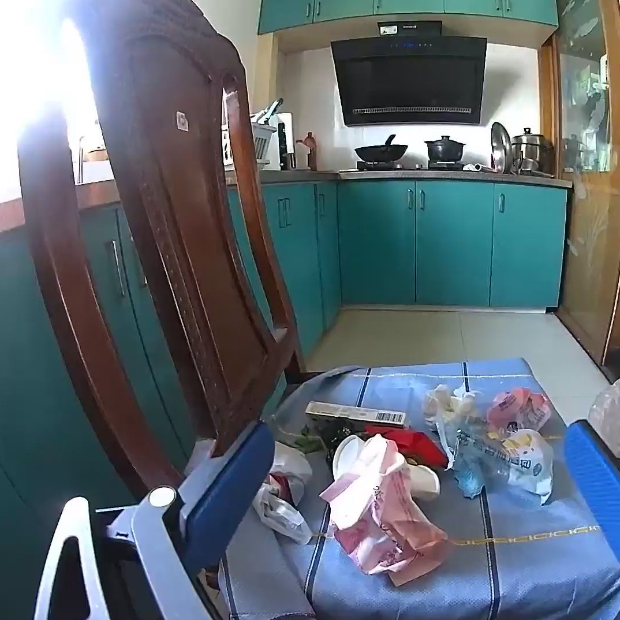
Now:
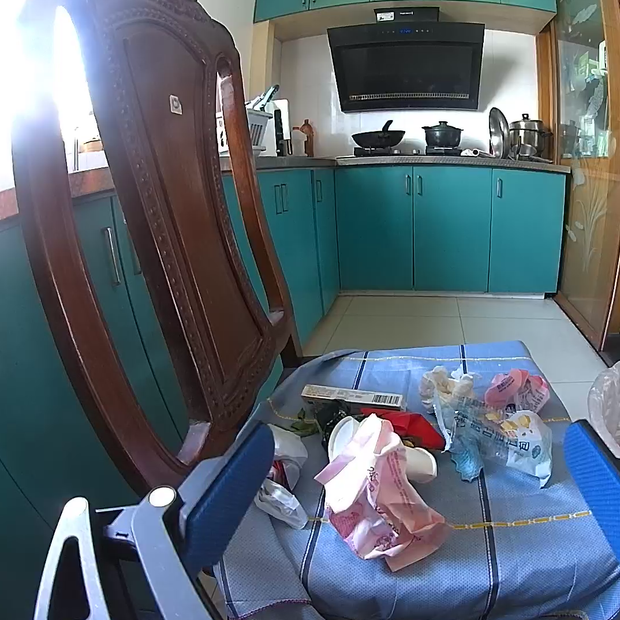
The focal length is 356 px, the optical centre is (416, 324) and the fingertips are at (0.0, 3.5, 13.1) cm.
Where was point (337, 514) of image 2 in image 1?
[342, 531]
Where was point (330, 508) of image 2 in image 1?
[335, 525]
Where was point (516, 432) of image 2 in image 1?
[517, 450]
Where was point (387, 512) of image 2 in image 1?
[391, 530]
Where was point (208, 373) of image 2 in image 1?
[214, 391]
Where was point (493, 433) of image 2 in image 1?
[495, 451]
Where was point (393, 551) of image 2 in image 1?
[397, 566]
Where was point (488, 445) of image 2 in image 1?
[490, 463]
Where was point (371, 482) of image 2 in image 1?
[376, 500]
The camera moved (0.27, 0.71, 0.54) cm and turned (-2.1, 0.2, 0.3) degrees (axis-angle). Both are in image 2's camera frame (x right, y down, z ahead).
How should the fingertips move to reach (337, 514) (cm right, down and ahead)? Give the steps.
Same point in image 1: (342, 531)
Lens distortion: too large to triangulate
Depth by eye ~ 25.0 cm
Right of the camera ~ -6.4 cm
Down from the camera ~ 15.2 cm
Offset = (right, down, depth) - fingertips = (-6.4, 15.2, 25.0) - (0.0, 3.5, 13.1) = (-6.4, 11.7, 11.9) cm
Would closing now pinch that exact spot? no
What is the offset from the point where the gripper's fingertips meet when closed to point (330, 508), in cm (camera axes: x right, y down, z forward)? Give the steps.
Same point in image 1: (335, 525)
Lens distortion: too large to triangulate
Depth by eye ~ 25.8 cm
Right of the camera ~ -7.1 cm
Down from the camera ~ 15.2 cm
Offset = (right, down, depth) - fingertips = (-7.1, 15.2, 25.8) - (0.0, 3.5, 13.1) = (-7.1, 11.7, 12.7) cm
Would closing now pinch that exact spot? no
